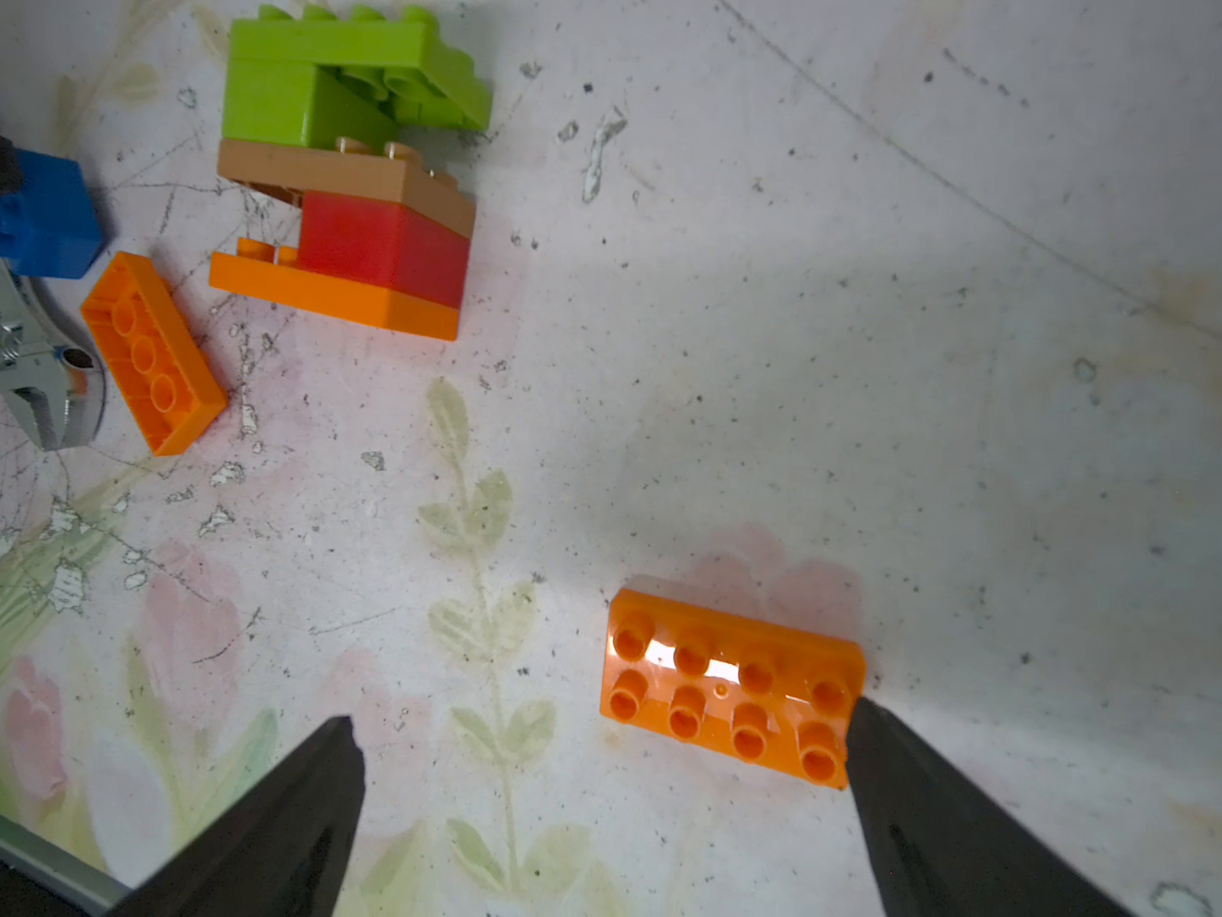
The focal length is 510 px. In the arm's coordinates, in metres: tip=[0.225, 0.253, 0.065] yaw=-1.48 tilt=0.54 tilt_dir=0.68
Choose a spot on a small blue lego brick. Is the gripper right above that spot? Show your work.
Small blue lego brick: at (45, 237)
Where the gripper would land: (653, 654)
Offset right in the picture ≈ -0.229 m
Offset up in the picture ≈ 0.119 m
Picture right, in the arm's axes = (cos(yaw), sin(yaw)) = (cos(-1.48), sin(-1.48)) = (0.091, -0.996)
Picture up, in the arm's axes = (-sin(yaw), cos(yaw)) = (0.996, 0.091)
Move = offset right · picture right + offset up · picture up = -0.229 · (0.091, -0.996) + 0.119 · (0.996, 0.091) = (0.098, 0.239) m
Goal = tip + move = (0.225, 0.253) + (0.098, 0.239) = (0.323, 0.492) m
Length of the move = √(0.098² + 0.239²) = 0.258 m
Lined up (within 0.02 m)? 0.258 ≥ 0.02, so no
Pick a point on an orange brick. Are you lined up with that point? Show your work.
Orange brick: at (753, 689)
Where the gripper would land: (653, 654)
Offset right in the picture ≈ 0.026 m
Offset up in the picture ≈ -0.004 m
Picture right, in the arm's axes = (cos(yaw), sin(yaw)) = (cos(-1.48), sin(-1.48)) = (0.091, -0.996)
Picture up, in the arm's axes = (-sin(yaw), cos(yaw)) = (0.996, 0.091)
Move = offset right · picture right + offset up · picture up = 0.026 · (0.091, -0.996) + (-0.004) · (0.996, 0.091) = (-0.002, -0.026) m
Goal = tip + move = (0.225, 0.253) + (-0.002, -0.026) = (0.223, 0.227) m
Length of the move = √((-0.002)² + (-0.026)²) = 0.026 m
Lined up (within 0.02 m)? 0.026 ≥ 0.02, so no
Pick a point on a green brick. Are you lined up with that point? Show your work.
Green brick: at (289, 103)
Where the gripper would land: (653, 654)
Offset right in the picture ≈ -0.091 m
Offset up in the picture ≈ 0.133 m
Picture right, in the arm's axes = (cos(yaw), sin(yaw)) = (cos(-1.48), sin(-1.48)) = (0.091, -0.996)
Picture up, in the arm's axes = (-sin(yaw), cos(yaw)) = (0.996, 0.091)
Move = offset right · picture right + offset up · picture up = -0.091 · (0.091, -0.996) + 0.133 · (0.996, 0.091) = (0.124, 0.103) m
Goal = tip + move = (0.225, 0.253) + (0.124, 0.103) = (0.349, 0.356) m
Length of the move = √(0.124² + 0.103²) = 0.161 m
Lined up (within 0.02 m)? 0.161 ≥ 0.02, so no
